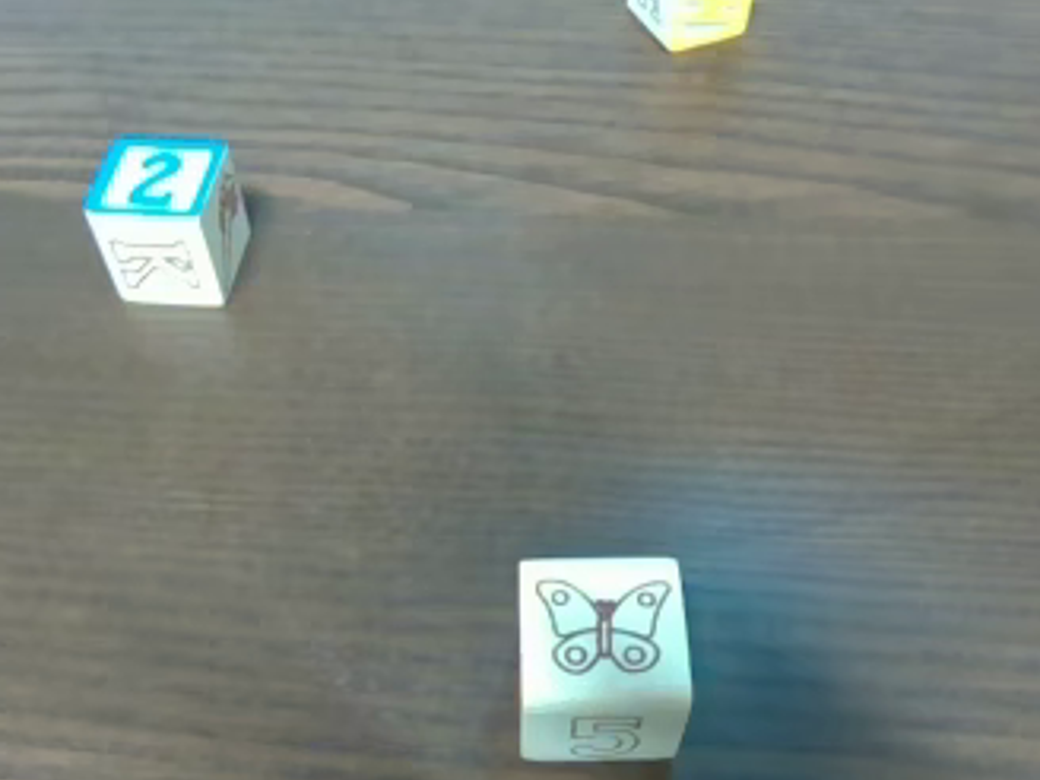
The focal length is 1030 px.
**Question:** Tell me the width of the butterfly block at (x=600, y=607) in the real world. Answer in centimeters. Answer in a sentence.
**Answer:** The real width of the butterfly block at (x=600, y=607) is roughly 2.9 cm.

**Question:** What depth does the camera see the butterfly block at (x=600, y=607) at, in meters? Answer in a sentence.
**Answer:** Relative to the camera, the butterfly block at (x=600, y=607) sits at a depth of 0.186 m.

